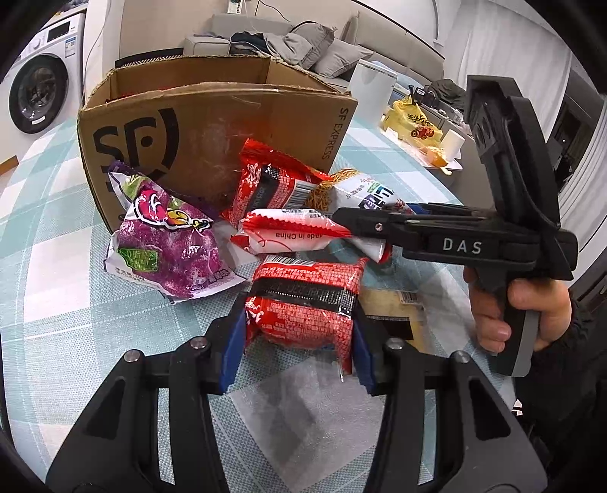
Q: Next, the distance between the open SF Express cardboard box at (213, 125) and the purple grape-candy bag at (170, 242).
A: around 80 millimetres
Q: What's the length of the vector from the barcode at (409, 297) to the yellow bag at (413, 121)?
A: around 961 millimetres
Q: Who is nearer to the camera, the open SF Express cardboard box at (213, 125) or the spot at (406, 179)?
A: the open SF Express cardboard box at (213, 125)
Q: The yellow bag at (413, 121) is how far from the camera?
A: around 834 millimetres
Q: How far off is the spot at (406, 179) from the spot at (390, 167)?
A: around 33 millimetres
